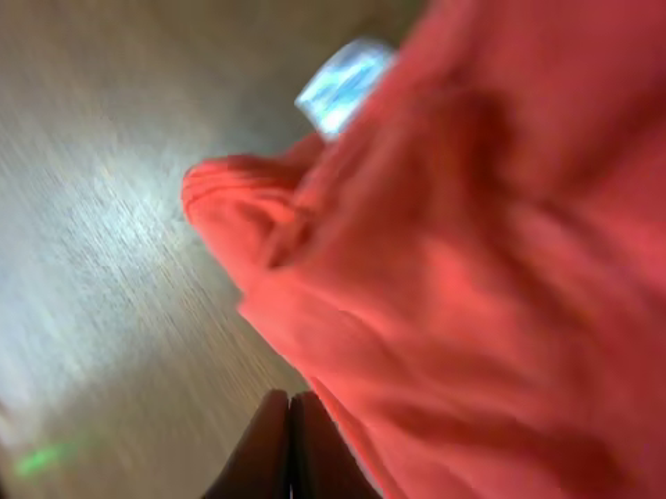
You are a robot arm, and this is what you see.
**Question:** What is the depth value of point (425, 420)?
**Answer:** Approximately 6in.

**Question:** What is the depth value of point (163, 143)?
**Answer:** Approximately 8in.

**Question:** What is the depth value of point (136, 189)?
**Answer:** Approximately 8in.

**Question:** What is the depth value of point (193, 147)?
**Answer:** Approximately 8in.

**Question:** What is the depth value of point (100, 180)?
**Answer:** Approximately 9in.

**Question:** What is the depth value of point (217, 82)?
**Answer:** Approximately 8in.

